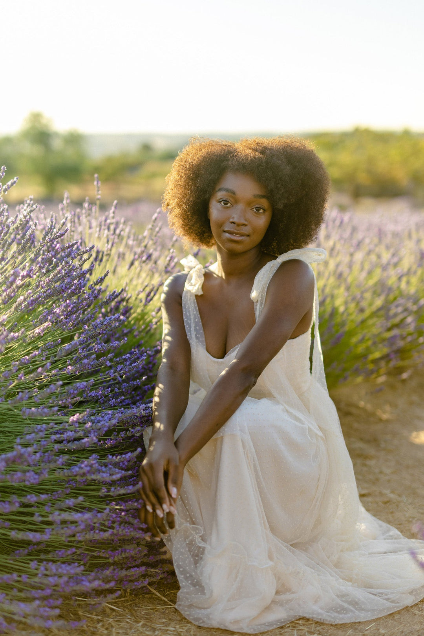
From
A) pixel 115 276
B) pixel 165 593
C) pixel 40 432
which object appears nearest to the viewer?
pixel 40 432

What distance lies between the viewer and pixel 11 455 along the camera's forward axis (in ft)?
4.29

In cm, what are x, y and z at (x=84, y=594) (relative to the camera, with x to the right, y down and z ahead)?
(-38, 82, 173)

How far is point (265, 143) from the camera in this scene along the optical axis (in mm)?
2057

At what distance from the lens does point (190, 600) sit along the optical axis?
5.71 feet

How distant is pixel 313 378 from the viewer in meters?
2.17

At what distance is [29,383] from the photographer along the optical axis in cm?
176

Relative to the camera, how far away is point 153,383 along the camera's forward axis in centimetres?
216

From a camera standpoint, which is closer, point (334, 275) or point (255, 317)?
point (255, 317)

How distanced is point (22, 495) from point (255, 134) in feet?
5.27

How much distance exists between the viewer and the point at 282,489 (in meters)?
1.84

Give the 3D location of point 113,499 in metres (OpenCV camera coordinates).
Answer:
(-0.30, 0.56, 1.81)

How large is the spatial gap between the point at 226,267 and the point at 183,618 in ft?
3.78

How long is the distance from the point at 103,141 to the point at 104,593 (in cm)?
8221

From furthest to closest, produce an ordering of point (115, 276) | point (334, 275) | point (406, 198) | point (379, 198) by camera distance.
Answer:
point (379, 198) > point (406, 198) > point (334, 275) > point (115, 276)

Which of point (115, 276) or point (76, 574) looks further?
point (115, 276)

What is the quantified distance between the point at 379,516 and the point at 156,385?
1.29m

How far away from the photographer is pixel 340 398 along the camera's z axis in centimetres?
395

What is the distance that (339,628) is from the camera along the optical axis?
5.70 feet

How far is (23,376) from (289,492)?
895 mm

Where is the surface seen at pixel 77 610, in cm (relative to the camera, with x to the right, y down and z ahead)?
(-39, 84, 169)

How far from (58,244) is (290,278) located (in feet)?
2.59

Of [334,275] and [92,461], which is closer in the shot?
[92,461]
